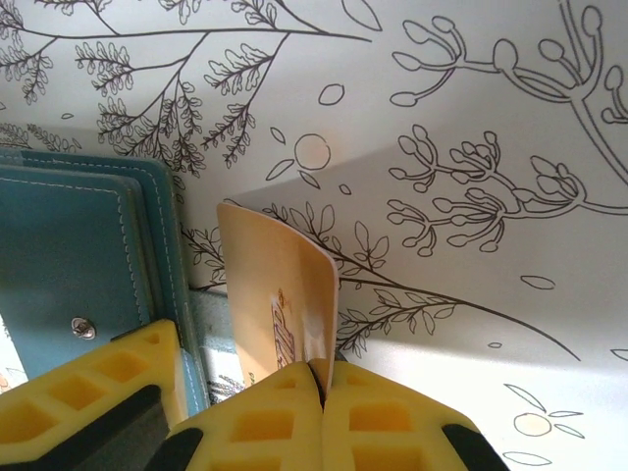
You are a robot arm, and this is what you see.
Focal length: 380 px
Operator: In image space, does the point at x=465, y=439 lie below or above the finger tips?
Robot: In the picture, the point at x=465, y=439 is below the finger tips.
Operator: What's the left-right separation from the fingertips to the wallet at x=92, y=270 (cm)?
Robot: 7 centimetres left, more or less.
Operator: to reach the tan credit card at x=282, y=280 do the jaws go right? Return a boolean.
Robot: False
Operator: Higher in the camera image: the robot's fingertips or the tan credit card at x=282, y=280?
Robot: The tan credit card at x=282, y=280 is higher in the camera image.
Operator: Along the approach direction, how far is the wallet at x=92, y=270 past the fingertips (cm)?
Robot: About 3 centimetres, forward only.
